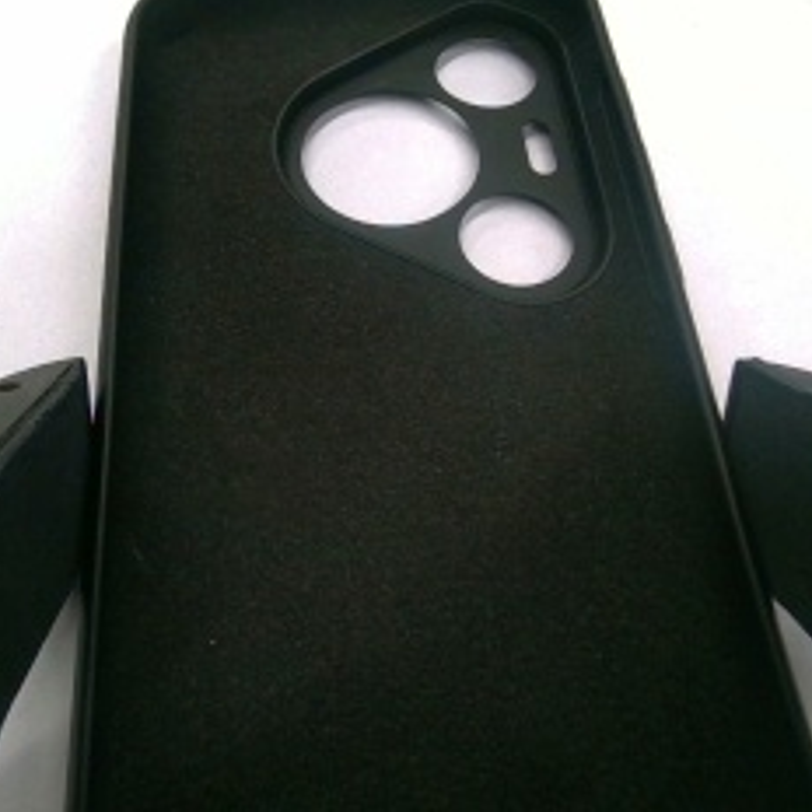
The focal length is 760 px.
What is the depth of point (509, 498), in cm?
8.8
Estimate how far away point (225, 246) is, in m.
0.103
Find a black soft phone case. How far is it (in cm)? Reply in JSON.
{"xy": [432, 607], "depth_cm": 8.3}
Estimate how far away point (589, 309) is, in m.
0.098
